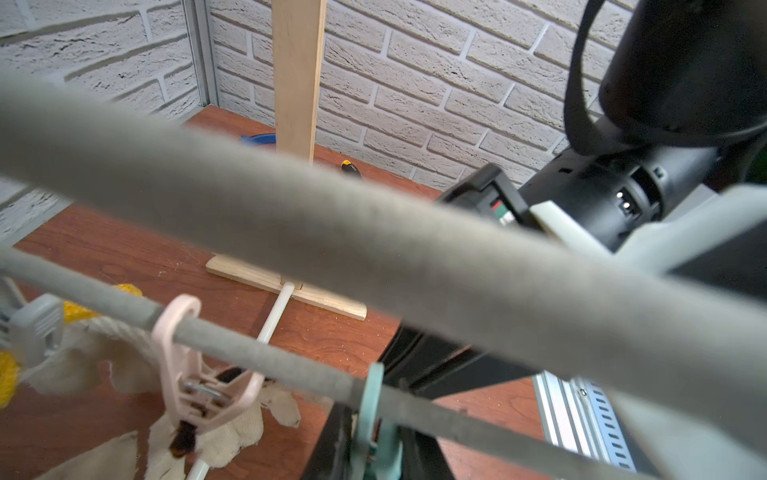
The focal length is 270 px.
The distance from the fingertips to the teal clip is two centimetres.
